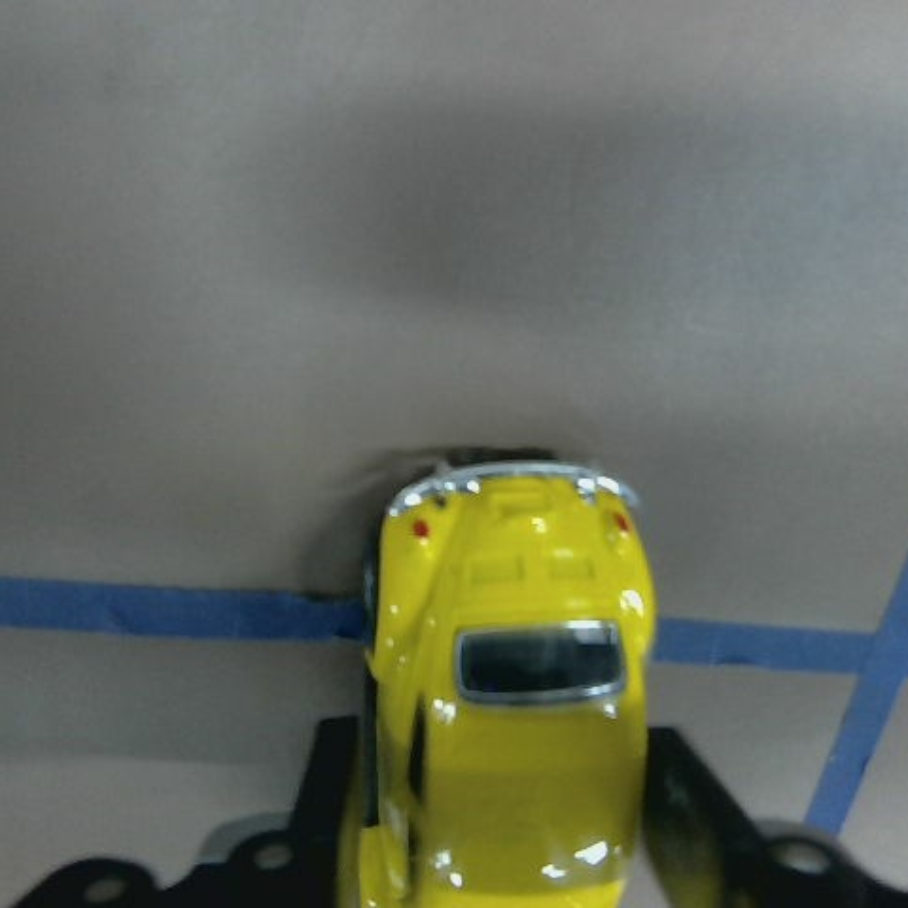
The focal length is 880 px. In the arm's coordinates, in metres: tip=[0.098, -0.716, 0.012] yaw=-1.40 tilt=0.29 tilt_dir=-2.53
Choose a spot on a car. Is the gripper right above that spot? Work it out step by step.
Car: pixel (507, 585)
Where the gripper would land: (478, 713)
Offset right in the image ≈ -0.001 m
Offset up in the image ≈ 0.048 m
Image right, in the arm's axes = (cos(yaw), sin(yaw)) = (cos(-1.40), sin(-1.40)) = (0.170, -0.985)
Image up, in the arm's axes = (-sin(yaw), cos(yaw)) = (0.985, 0.170)
Move = offset right × image right + offset up × image up = -0.001 × (0.170, -0.985) + 0.048 × (0.985, 0.170) = (0.047, 0.009) m
Target = tip + move = (0.098, -0.716) + (0.047, 0.009) = (0.145, -0.707) m
Distance to move = √(0.047² + 0.009²) = 0.048 m
Lined up (within 0.02 m)? 0.048 ≥ 0.02, so no
